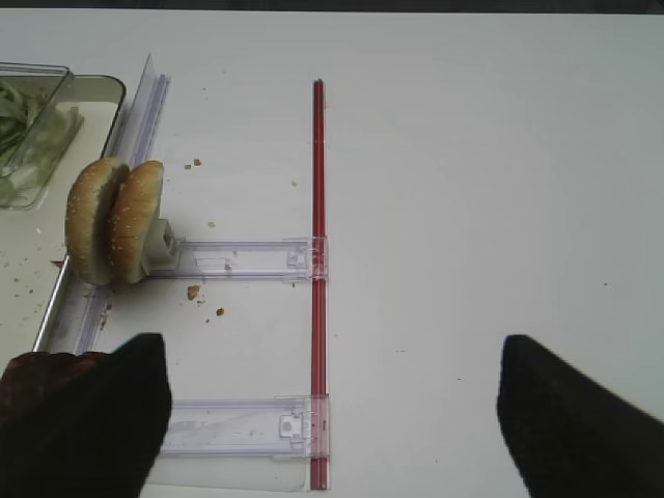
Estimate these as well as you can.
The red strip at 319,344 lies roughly 0.249 m from the fingertips.
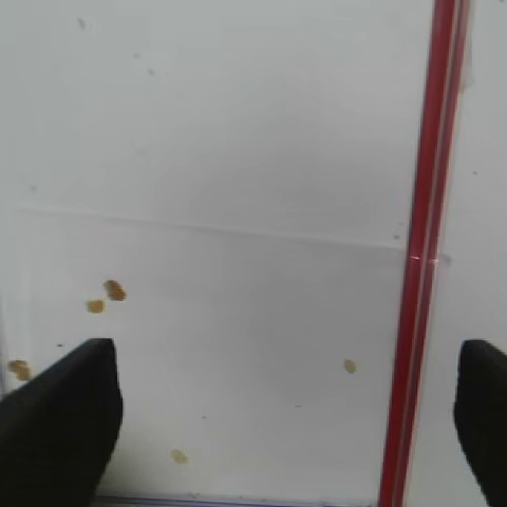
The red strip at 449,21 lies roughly 0.121 m from the fingertips.
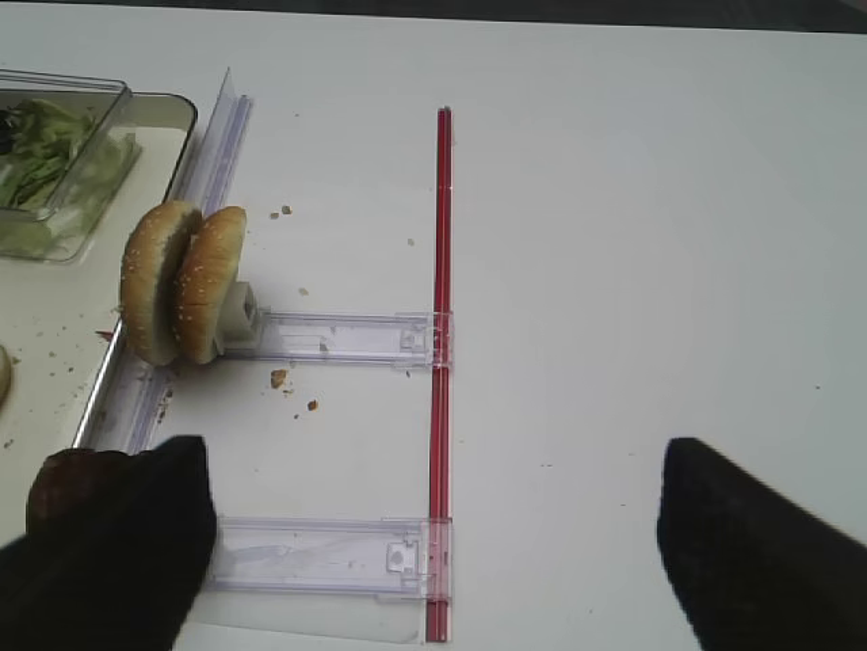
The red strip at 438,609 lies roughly 0.226 m from the fingertips.
